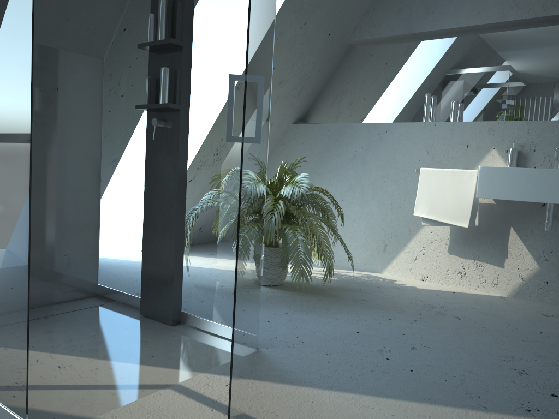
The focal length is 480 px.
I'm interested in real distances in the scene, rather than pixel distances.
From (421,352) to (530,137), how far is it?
1.89m

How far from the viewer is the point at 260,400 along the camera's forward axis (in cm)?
167

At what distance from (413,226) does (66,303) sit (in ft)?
8.27

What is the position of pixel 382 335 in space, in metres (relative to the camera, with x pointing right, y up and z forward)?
(0.52, -0.63, 2.42)

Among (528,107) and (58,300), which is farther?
(528,107)

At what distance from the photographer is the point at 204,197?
2.31m

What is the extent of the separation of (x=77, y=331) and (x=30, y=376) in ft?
1.61

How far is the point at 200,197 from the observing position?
2.33 metres

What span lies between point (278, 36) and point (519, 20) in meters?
1.67

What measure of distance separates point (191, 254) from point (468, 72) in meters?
2.56

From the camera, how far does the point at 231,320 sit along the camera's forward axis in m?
2.23

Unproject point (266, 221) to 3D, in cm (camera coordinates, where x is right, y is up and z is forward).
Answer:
(-8, -7, 293)

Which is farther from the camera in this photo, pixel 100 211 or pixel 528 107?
pixel 528 107

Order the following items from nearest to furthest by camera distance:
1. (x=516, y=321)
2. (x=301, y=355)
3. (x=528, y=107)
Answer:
(x=301, y=355) < (x=516, y=321) < (x=528, y=107)

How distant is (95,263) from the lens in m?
2.85

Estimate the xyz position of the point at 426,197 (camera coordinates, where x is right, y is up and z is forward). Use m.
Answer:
(1.07, 0.09, 3.52)

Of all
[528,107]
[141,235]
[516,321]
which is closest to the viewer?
[141,235]

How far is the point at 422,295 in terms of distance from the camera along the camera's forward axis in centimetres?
329

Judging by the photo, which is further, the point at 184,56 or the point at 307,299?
the point at 307,299

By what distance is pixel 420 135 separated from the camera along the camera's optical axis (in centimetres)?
374

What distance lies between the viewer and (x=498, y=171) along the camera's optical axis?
3.04m

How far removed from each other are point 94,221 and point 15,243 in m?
1.51

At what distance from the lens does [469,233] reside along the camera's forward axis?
354 cm
